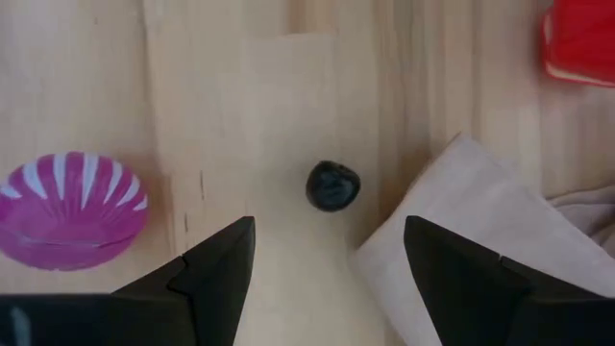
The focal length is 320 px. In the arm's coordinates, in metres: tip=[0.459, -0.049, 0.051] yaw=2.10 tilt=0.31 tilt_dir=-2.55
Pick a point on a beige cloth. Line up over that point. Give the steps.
Beige cloth: at (586, 207)
Going straight down, the gripper lands at: (328, 211)
Gap right in the image ≈ 0.131 m
Gap up in the image ≈ 0.001 m
Image right, in the arm's axes = (cos(yaw), sin(yaw)) = (cos(2.10), sin(2.10)) = (-0.505, 0.863)
Image up, in the arm's axes = (-sin(yaw), cos(yaw)) = (-0.863, -0.505)
Move = gap right × image right + gap up × image up = 0.131 × (-0.505, 0.863) + 0.001 × (-0.863, -0.505) = (-0.067, 0.113) m
New position = tip + move = (0.459, -0.049) + (-0.067, 0.113) = (0.392, 0.064) m
Distance to move = √((-0.067)² + 0.113²) = 0.131 m
Lined up before the move (within 0.02 m)? 0.131 ≥ 0.02, so no
